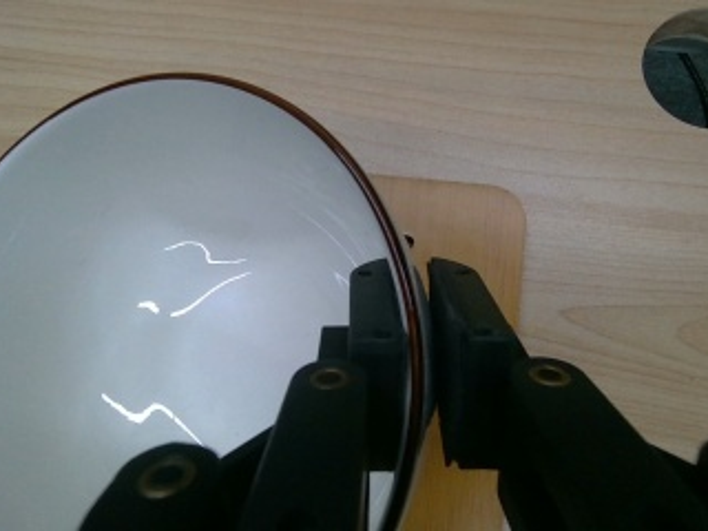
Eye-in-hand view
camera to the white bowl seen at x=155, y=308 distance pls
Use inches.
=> 6.8 inches.
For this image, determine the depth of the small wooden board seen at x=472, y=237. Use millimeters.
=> About 171 millimeters from the camera.
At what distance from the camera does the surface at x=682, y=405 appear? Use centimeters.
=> I'd say 15.6 centimeters.
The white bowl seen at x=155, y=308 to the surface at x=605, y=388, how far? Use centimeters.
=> Estimated: 15.8 centimeters.
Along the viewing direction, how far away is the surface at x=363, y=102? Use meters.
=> About 0.190 meters.
